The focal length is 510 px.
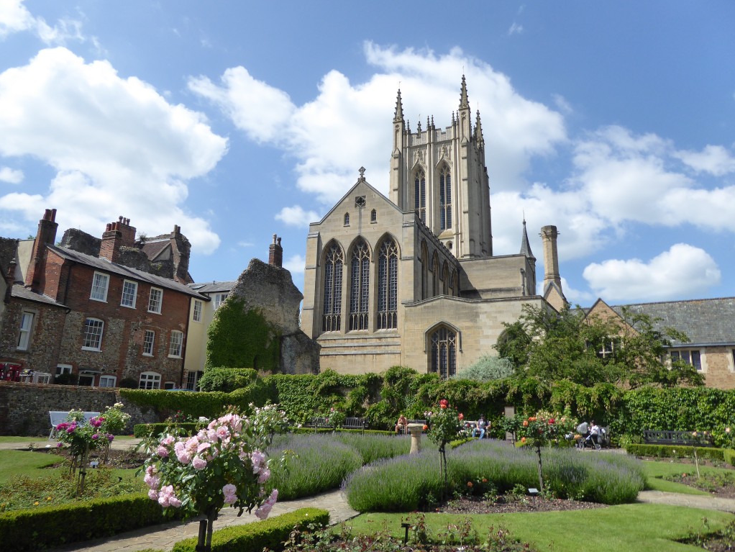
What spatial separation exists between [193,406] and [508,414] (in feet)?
44.7

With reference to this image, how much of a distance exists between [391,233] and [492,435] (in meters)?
20.1

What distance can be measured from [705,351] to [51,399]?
3495 centimetres

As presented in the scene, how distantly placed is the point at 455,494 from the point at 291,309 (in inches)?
960

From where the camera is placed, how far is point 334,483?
1089 cm

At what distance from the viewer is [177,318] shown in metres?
29.4

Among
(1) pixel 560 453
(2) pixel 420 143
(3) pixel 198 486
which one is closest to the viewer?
(3) pixel 198 486

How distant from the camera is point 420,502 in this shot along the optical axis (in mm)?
9480

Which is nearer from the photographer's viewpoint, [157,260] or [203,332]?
[203,332]

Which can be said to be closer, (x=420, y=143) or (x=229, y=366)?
(x=229, y=366)

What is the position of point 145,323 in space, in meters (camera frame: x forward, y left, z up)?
(27.11, 11.89, -2.54)

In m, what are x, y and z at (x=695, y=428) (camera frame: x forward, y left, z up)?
(19.27, -12.48, -5.81)

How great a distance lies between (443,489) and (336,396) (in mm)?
16470

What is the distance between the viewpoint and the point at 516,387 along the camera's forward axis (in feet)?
71.3

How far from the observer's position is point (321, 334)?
127ft

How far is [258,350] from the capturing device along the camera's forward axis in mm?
29894

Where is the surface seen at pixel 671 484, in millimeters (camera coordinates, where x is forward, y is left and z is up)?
(11840, -7110, -4879)

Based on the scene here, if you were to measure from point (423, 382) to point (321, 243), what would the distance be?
19.3 meters

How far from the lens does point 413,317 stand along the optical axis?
35.3m

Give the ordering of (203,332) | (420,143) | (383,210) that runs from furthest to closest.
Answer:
(420,143) > (383,210) > (203,332)

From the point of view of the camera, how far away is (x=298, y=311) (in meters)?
34.2

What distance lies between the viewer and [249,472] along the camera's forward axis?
4.95 metres

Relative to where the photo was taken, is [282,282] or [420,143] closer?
[282,282]
